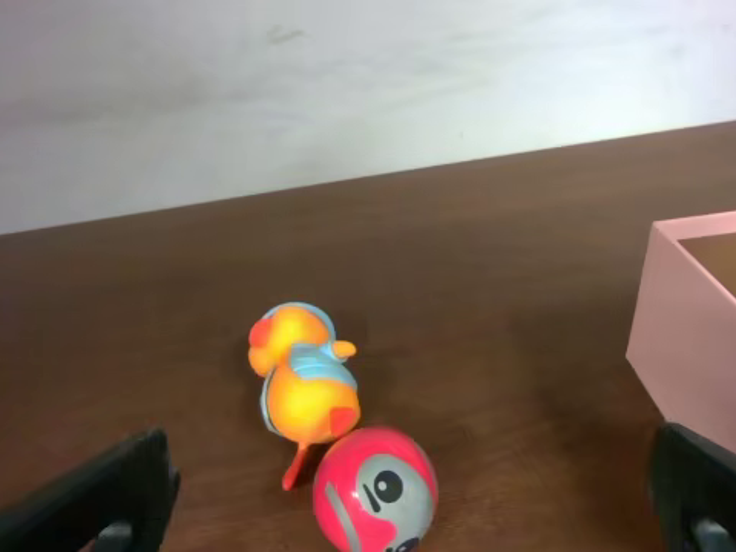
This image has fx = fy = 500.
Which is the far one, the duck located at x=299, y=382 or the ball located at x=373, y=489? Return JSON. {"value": "duck"}
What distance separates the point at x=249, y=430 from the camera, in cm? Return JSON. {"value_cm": 31.8}
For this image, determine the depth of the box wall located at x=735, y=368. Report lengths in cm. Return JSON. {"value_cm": 19.9}
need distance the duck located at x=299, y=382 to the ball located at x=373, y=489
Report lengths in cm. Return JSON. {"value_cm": 8.3}
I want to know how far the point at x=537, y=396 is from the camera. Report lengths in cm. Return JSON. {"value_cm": 29.9}
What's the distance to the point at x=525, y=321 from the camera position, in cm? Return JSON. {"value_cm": 35.8}
